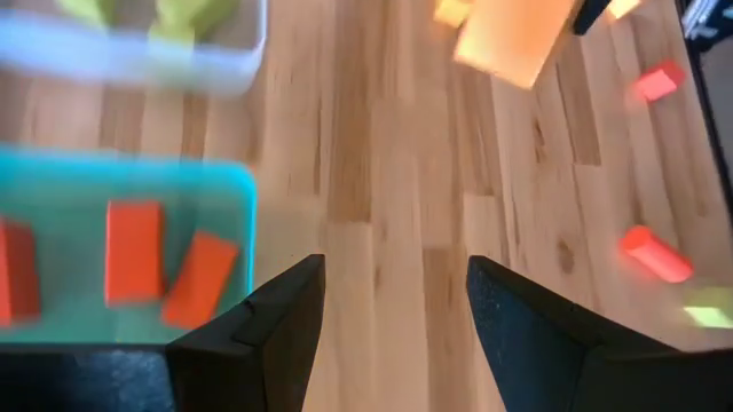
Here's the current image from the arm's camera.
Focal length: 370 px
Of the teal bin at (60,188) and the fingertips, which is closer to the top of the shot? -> The teal bin at (60,188)
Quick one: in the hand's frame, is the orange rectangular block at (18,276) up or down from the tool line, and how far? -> Down 2.2 inches
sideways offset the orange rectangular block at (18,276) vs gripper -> Left 8.5 inches
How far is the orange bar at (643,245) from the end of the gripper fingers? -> 14.3 inches
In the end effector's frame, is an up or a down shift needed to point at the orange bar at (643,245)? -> Down
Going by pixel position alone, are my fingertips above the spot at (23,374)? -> Yes
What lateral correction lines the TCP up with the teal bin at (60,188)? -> Left 8.6 inches
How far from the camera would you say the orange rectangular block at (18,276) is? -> 8.5 inches
